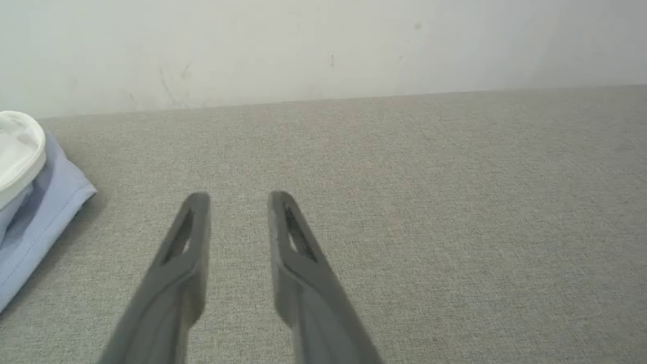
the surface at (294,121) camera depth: 43.5 cm
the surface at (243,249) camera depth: 27.8 cm
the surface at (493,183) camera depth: 35.3 cm
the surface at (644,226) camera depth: 32.6 cm
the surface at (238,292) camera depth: 25.1 cm
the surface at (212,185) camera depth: 33.1 cm
